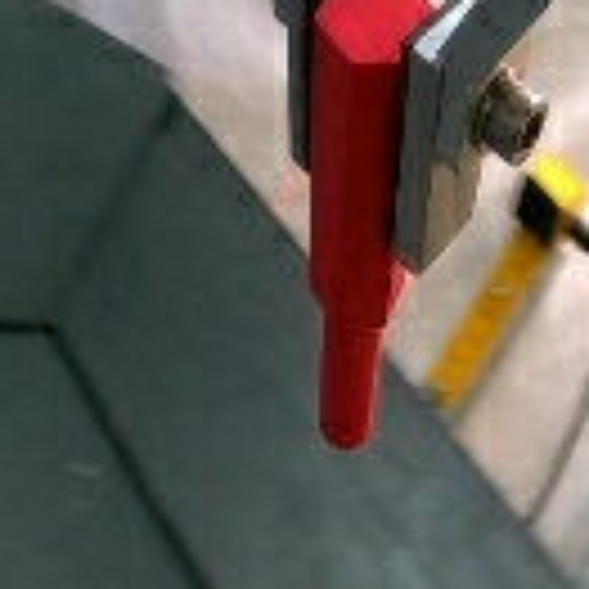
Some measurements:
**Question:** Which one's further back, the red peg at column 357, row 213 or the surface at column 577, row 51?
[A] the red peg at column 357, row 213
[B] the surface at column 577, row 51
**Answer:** B

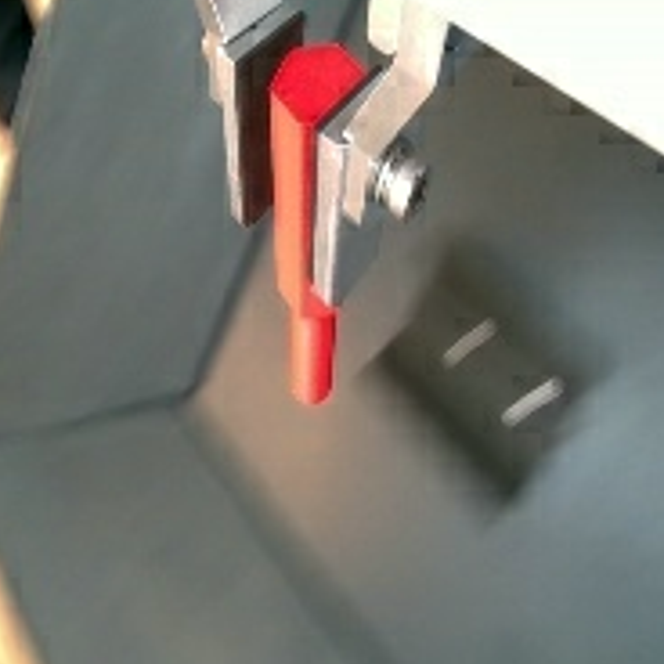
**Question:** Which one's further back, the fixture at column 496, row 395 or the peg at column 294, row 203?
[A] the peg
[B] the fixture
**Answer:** B

